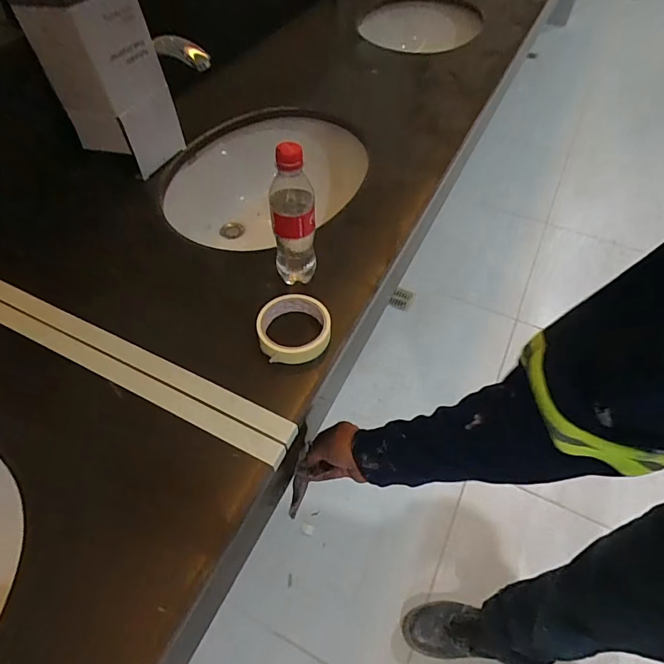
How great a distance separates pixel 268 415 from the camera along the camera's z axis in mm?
493

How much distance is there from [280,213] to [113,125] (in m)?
0.352

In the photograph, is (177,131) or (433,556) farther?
(433,556)

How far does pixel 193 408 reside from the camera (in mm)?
499

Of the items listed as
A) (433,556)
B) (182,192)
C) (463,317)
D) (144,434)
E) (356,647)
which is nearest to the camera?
(144,434)

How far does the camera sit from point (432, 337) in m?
1.542

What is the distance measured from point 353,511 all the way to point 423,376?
0.495 m

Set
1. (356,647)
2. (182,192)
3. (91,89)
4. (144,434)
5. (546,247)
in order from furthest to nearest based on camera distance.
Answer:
(546,247) → (356,647) → (182,192) → (91,89) → (144,434)

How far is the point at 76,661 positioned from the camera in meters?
0.398

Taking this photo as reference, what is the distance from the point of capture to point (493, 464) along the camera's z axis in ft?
1.355

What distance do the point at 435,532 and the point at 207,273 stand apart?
3.074ft

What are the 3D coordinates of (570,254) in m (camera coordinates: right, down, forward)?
(1.008, -0.328, 1.855)

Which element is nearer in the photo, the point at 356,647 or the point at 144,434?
the point at 144,434

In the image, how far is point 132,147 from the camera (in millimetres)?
695

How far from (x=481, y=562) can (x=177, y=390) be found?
978mm

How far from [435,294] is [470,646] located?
1123 mm

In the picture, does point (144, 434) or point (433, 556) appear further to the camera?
point (433, 556)

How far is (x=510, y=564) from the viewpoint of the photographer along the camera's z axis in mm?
1102

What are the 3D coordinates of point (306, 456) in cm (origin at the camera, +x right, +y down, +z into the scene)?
(-3.7, 18.0, 63.2)

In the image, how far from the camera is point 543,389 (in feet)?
1.183

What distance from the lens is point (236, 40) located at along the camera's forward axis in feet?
3.621

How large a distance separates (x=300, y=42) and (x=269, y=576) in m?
1.319

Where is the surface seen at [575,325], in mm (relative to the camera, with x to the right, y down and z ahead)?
(189, -5, 341)
